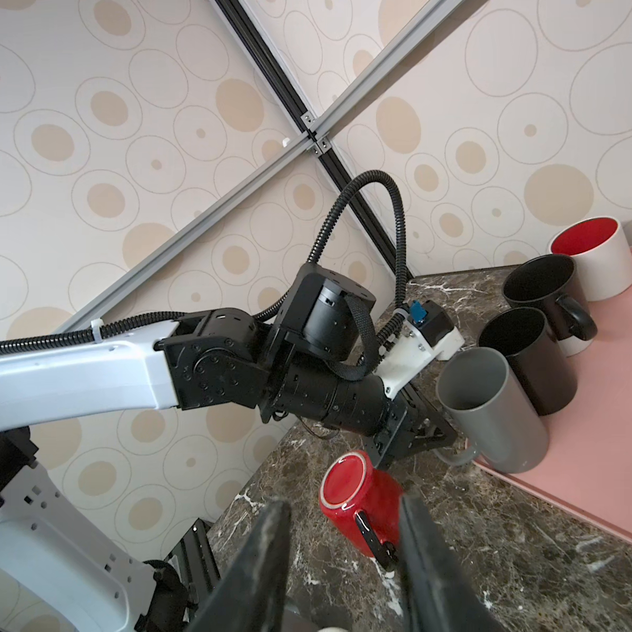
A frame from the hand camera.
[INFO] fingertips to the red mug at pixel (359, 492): 33.7 cm
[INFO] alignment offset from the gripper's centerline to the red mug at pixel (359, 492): Right by 2.1 cm, then down by 26.3 cm
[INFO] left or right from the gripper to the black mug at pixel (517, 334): Right
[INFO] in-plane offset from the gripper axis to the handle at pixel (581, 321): Right by 26.6 cm, then down by 9.6 cm
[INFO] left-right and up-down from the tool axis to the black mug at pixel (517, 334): Right by 22.3 cm, then down by 13.6 cm
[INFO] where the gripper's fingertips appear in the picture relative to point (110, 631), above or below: Above
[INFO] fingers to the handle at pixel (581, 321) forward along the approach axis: 28.0 cm
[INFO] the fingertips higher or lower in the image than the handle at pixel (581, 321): Lower
